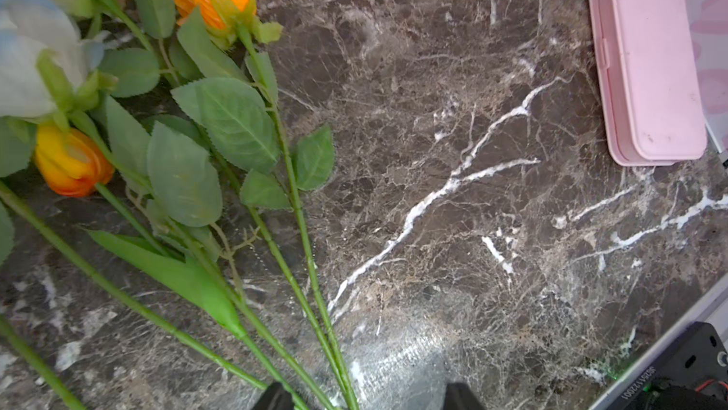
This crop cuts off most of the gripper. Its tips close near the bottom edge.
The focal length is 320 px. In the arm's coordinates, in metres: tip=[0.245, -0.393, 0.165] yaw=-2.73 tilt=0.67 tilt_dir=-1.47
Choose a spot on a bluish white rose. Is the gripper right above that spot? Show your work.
Bluish white rose: pixel (2, 54)
Going straight down, the gripper lands at: (319, 325)
Error right in the picture ≈ -0.163 m
Error up in the picture ≈ 0.132 m
Picture right, in the arm's axes = (cos(yaw), sin(yaw)) = (cos(-2.73), sin(-2.73)) = (-0.916, -0.400)
Picture up, in the arm's axes = (-sin(yaw), cos(yaw)) = (0.400, -0.916)
Move = error right × picture right + error up × picture up = -0.163 × (-0.916, -0.400) + 0.132 × (0.400, -0.916) = (0.202, -0.056) m
New position = tip + move = (0.245, -0.393) + (0.202, -0.056) = (0.447, -0.449) m
Length of the move = √(0.202² + (-0.056)²) = 0.210 m
Lined up (within 0.02 m)? 0.210 ≥ 0.02, so no
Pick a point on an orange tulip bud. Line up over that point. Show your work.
Orange tulip bud: pixel (71, 160)
Going straight down, the gripper lands at: (319, 325)
Error right in the picture ≈ -0.148 m
Error up in the picture ≈ 0.095 m
Picture right, in the arm's axes = (cos(yaw), sin(yaw)) = (cos(-2.73), sin(-2.73)) = (-0.916, -0.400)
Picture up, in the arm's axes = (-sin(yaw), cos(yaw)) = (0.400, -0.916)
Move = error right × picture right + error up × picture up = -0.148 × (-0.916, -0.400) + 0.095 × (0.400, -0.916) = (0.174, -0.028) m
New position = tip + move = (0.245, -0.393) + (0.174, -0.028) = (0.419, -0.421) m
Length of the move = √(0.174² + (-0.028)²) = 0.176 m
Already lined up (within 0.02 m)? 0.176 ≥ 0.02, so no
